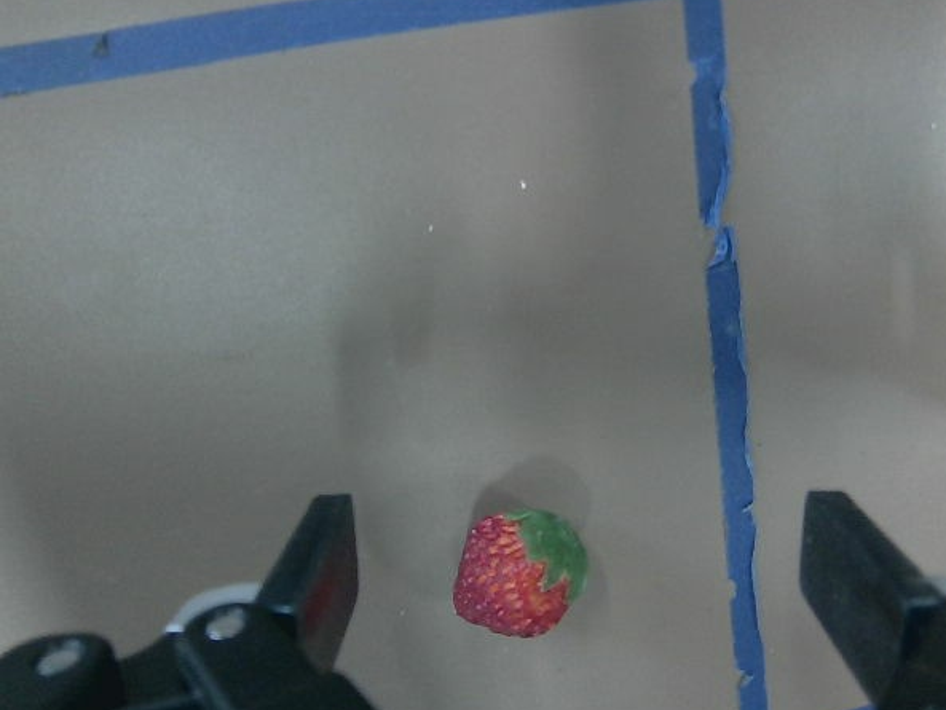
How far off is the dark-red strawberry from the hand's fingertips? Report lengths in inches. About 1.4 inches from the dark-red strawberry.
